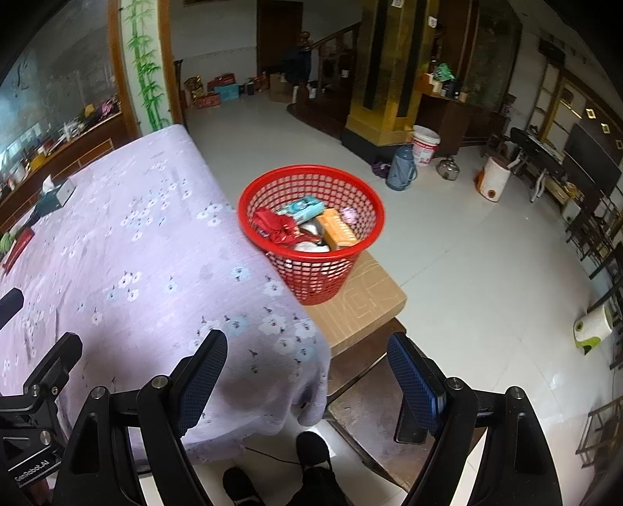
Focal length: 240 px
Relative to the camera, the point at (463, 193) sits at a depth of 70.9 in.
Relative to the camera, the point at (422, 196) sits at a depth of 66.4 in.
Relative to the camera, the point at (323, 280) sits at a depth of 13.9 in.
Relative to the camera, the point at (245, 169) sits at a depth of 70.8 in.
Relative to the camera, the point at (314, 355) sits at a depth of 9.3 in.
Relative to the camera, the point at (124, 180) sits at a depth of 17.2 in.
